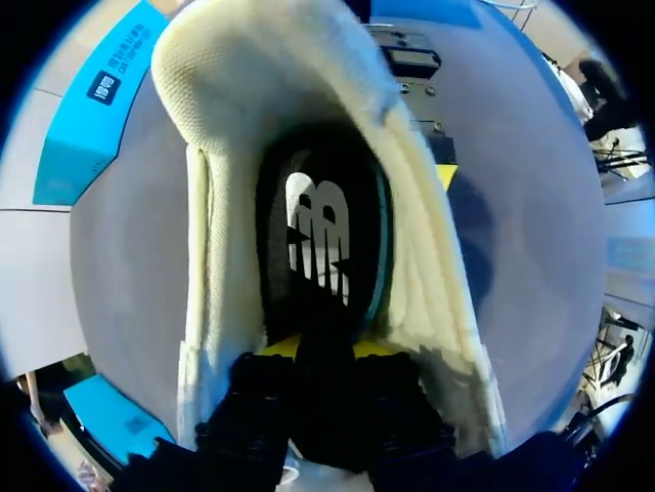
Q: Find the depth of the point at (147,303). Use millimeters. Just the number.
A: 164
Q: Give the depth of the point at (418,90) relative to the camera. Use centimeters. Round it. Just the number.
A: 7
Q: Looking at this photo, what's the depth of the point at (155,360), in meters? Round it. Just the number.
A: 0.17
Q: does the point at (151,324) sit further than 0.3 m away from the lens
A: no
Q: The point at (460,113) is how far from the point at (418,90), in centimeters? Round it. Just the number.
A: 8
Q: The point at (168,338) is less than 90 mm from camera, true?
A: no
